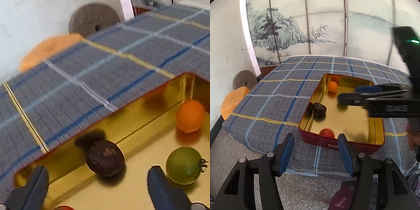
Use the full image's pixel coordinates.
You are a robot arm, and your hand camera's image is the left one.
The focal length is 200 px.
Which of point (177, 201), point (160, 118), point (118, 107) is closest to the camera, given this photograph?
point (177, 201)

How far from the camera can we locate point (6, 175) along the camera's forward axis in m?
0.233

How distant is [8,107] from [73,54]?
188 millimetres

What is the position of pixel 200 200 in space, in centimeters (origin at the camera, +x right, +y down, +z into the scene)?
(9.3, 9.0, 15.9)

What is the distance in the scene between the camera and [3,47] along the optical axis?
4.597 feet

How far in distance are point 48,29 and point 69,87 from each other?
1.369m

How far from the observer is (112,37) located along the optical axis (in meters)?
0.460

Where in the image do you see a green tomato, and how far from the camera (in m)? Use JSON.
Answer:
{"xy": [183, 165], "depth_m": 0.161}

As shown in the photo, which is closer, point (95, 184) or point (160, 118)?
point (95, 184)

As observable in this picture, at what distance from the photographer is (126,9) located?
5.622 feet

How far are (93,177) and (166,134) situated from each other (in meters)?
0.097

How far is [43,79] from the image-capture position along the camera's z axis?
0.391 meters

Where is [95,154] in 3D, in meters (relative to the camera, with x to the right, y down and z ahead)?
(-0.010, 0.050, 0.195)

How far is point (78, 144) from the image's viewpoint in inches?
7.85

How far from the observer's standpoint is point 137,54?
37.6cm

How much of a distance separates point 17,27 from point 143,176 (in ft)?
5.076

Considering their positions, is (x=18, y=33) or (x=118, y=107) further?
(x=18, y=33)

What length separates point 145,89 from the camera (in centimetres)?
29.4
